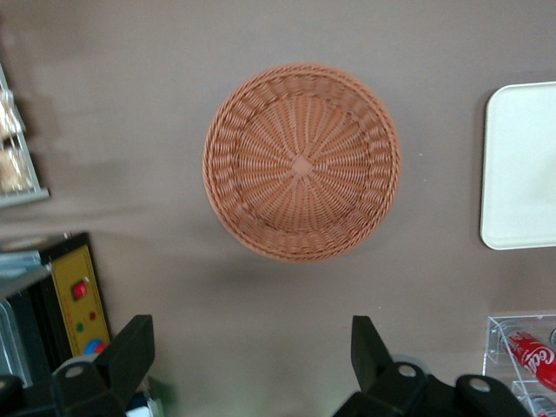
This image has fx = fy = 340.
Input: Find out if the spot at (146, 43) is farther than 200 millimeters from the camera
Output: yes
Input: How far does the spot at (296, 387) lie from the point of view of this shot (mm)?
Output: That's 637 millimeters.
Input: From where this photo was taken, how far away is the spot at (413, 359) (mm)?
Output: That's 621 millimeters.
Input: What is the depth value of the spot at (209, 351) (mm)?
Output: Maybe 624 millimeters.
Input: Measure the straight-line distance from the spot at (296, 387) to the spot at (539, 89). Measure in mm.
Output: ~653 millimeters
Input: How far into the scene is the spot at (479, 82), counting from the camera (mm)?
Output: Around 522 millimeters.
